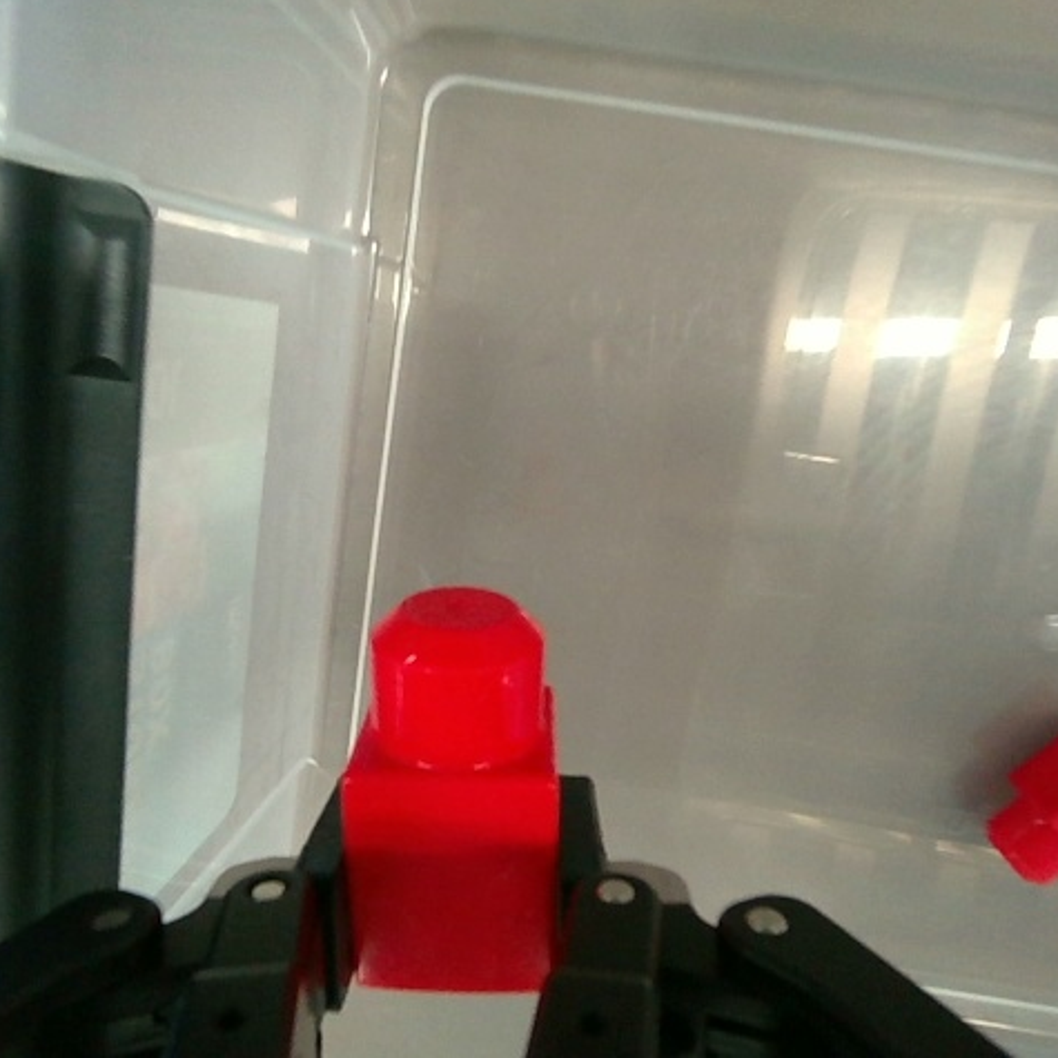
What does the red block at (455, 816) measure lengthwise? Around 2.3 inches
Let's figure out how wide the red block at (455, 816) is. Around 1.2 inches
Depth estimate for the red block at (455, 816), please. Around 4.7 inches
